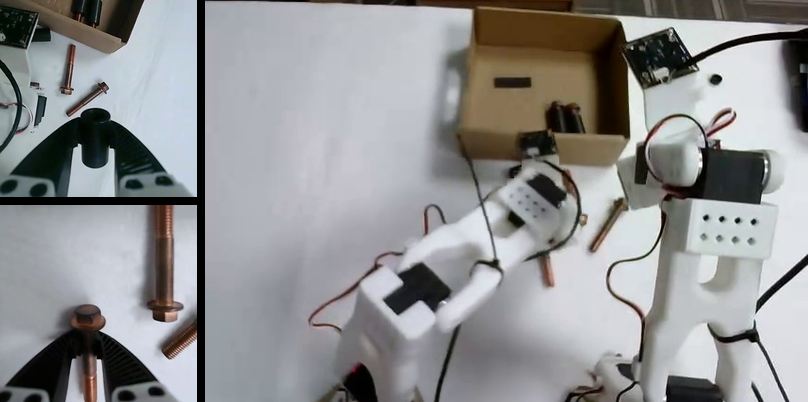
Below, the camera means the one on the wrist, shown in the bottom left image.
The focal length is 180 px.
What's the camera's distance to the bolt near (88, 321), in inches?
4.2
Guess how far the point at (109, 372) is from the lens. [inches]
3.5
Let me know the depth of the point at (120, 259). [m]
0.110
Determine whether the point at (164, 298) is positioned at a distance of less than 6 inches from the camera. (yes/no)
yes
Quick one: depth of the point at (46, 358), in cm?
9.7
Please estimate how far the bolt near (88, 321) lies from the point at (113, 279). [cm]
3.0
